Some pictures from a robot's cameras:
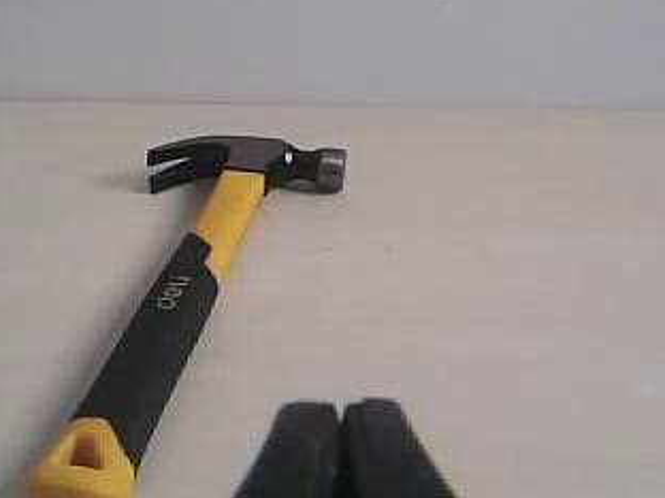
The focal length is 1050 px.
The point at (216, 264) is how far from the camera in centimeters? 47.9 cm.
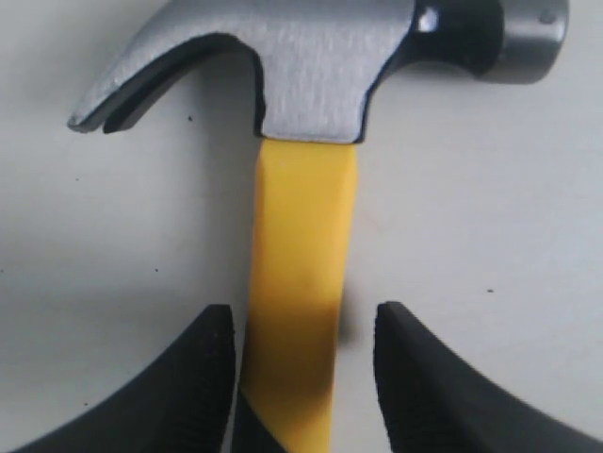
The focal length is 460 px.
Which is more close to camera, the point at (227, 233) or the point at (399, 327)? The point at (399, 327).
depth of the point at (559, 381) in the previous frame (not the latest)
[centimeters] 44.5 cm.
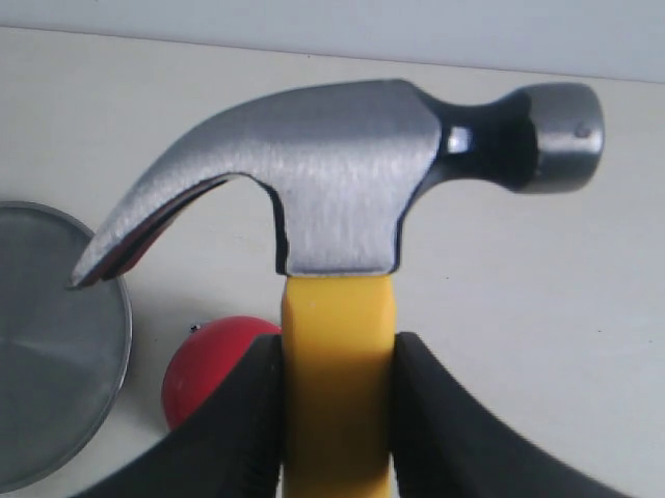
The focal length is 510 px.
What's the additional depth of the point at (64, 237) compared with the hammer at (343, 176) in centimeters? 29.7 cm.
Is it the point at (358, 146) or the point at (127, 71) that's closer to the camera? The point at (358, 146).
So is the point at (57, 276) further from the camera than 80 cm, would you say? No.
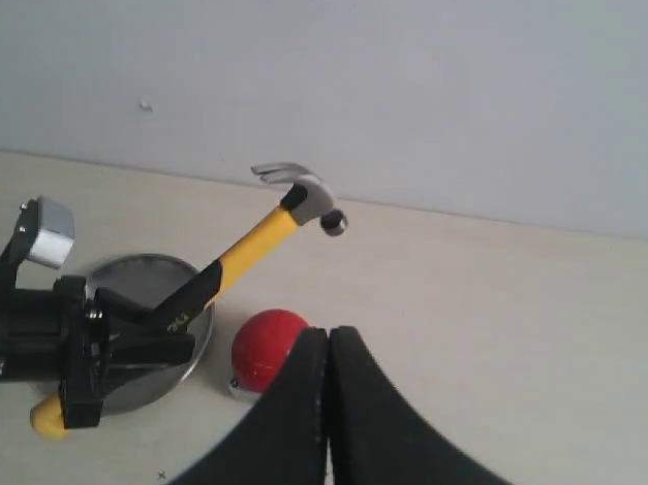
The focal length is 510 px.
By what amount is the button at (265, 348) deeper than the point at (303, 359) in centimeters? 42.2 cm.
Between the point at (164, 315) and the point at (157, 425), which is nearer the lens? The point at (164, 315).
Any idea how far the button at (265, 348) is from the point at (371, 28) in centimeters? 33.4 cm.
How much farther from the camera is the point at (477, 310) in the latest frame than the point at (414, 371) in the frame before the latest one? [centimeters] 51.3 cm.
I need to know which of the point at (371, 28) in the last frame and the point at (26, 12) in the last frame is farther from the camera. The point at (26, 12) in the last frame.
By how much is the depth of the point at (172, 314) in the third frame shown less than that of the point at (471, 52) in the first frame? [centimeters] 29.7 cm.
